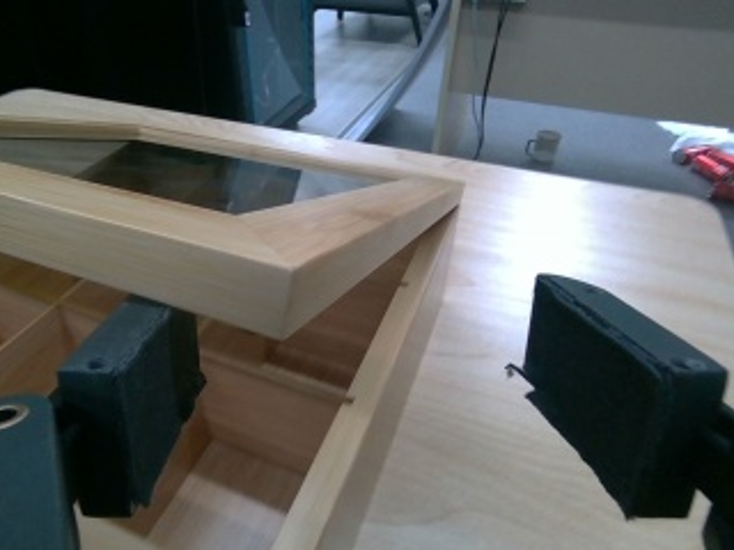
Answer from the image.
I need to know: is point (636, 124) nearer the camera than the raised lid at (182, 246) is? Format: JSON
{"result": false}
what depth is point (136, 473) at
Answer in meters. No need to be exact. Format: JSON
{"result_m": 0.07}
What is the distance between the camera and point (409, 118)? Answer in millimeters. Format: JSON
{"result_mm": 2231}
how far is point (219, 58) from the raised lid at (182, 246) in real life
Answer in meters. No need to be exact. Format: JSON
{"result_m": 1.58}
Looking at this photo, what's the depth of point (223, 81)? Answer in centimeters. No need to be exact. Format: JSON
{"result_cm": 149}
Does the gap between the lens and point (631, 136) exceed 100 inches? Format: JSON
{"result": false}
